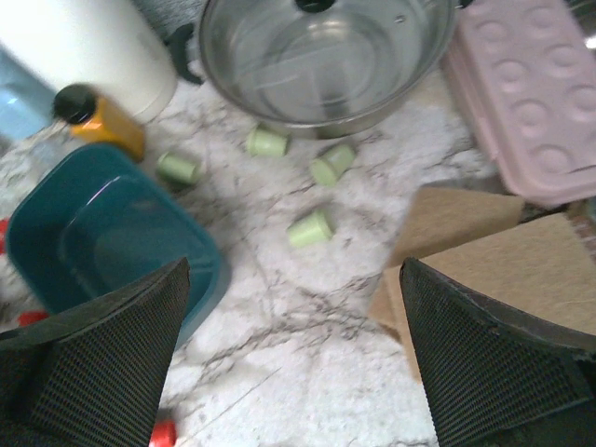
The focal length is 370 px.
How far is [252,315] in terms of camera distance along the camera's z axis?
1.264ft

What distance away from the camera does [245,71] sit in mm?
453

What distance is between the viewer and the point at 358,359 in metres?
0.35

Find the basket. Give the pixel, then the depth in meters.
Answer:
(103,234), 0.442 meters

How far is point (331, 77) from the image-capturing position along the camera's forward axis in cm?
44.8

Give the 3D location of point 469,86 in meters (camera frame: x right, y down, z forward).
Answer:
(0.170, -0.140, 0.363)

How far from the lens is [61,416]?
0.07 m

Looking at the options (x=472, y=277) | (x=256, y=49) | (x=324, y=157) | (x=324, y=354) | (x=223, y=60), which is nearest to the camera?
(x=472, y=277)

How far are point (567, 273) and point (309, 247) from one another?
22.7 centimetres

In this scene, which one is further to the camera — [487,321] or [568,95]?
[568,95]

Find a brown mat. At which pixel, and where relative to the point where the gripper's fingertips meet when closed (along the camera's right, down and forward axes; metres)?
(466, 242), offset (0.152, -0.003, 0.173)

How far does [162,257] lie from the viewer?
419 millimetres

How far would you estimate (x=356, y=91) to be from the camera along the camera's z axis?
43.6 centimetres

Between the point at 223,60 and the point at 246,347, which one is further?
the point at 223,60

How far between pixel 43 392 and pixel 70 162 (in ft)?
1.37

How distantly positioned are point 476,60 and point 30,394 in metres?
0.41

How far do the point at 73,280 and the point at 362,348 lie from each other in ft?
1.09

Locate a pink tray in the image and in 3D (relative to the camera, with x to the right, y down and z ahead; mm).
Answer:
[531,93], at (213, -121, 333)

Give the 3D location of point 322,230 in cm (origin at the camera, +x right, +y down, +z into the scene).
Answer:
(2.2, 0.5, 36.6)

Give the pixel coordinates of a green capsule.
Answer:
(312, 228)

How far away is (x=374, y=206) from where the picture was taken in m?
0.39
